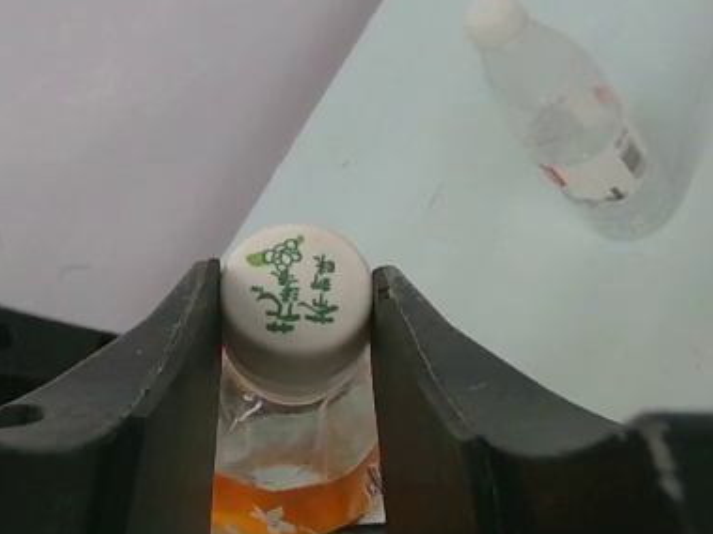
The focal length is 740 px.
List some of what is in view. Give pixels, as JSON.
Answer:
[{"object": "small clear plastic bottle", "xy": [567, 108]}]

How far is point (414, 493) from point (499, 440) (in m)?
0.035

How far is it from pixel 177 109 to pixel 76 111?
0.119 m

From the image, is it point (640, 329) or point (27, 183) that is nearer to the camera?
point (640, 329)

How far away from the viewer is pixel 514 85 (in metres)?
0.427

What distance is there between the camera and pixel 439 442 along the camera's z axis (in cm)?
7.9

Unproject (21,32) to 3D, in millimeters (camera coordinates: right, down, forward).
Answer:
(-330, -230, 685)

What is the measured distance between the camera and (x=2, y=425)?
0.237 feet

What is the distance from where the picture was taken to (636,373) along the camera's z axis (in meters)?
0.492

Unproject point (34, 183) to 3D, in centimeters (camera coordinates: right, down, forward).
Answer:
(-33.2, -8.6, 73.3)

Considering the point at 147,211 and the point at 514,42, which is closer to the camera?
the point at 514,42

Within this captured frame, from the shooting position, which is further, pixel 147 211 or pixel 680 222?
pixel 147 211

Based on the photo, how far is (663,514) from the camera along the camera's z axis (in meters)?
0.038

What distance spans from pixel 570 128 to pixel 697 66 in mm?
201

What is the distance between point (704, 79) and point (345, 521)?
0.510 meters

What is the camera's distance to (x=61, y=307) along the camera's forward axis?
0.787 m

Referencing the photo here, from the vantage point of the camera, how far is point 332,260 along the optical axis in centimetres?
13.8

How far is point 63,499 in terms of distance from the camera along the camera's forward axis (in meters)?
0.052
